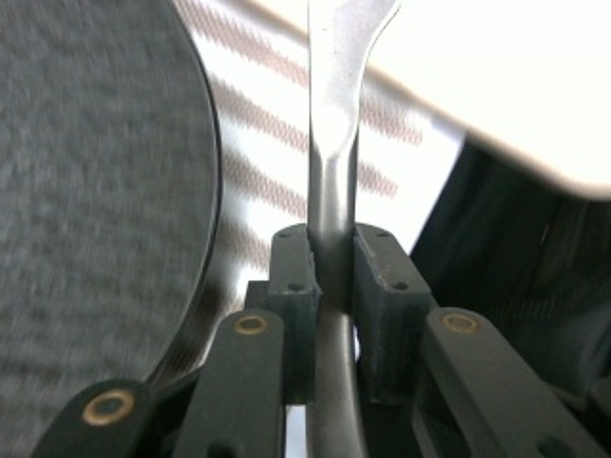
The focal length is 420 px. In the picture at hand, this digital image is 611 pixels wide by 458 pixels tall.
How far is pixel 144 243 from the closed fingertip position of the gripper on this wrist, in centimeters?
6.1

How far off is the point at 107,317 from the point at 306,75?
11.2 cm

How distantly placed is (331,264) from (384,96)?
0.330 ft

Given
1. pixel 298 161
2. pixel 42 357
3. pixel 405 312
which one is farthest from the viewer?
pixel 298 161

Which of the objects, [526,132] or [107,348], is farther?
[526,132]

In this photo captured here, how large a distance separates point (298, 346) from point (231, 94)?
0.12m

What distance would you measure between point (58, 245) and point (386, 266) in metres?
0.11

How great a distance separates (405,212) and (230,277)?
0.07 metres

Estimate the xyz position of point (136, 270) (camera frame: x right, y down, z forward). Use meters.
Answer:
(-0.054, 0.013, 0.131)

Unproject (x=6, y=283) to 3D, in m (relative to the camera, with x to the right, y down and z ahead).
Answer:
(-0.097, 0.018, 0.131)

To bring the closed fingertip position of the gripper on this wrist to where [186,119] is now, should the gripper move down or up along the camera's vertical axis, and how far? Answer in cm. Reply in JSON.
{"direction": "up", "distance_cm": 4.3}

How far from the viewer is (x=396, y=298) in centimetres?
7.4

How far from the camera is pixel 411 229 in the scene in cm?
16.3

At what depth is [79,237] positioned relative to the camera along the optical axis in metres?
0.13

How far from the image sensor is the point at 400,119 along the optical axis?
0.549 ft

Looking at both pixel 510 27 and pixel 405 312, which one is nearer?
pixel 405 312

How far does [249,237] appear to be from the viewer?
155 millimetres

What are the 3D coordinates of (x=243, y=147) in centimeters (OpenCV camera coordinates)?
(-2.4, -3.1, 15.8)

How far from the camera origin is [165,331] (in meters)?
0.13

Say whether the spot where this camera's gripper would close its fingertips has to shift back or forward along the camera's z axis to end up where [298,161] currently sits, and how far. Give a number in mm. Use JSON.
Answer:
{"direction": "forward", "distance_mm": 47}

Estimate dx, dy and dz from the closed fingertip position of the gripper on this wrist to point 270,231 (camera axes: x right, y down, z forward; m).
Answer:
(-0.020, -0.006, 0.042)

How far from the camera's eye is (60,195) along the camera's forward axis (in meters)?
0.14

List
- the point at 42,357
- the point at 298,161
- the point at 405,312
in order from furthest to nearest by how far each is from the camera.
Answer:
the point at 298,161 → the point at 42,357 → the point at 405,312

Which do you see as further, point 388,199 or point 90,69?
point 388,199

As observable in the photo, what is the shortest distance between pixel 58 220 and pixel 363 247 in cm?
10.5

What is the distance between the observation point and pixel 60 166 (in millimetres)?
135

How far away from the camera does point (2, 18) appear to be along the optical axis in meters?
0.14
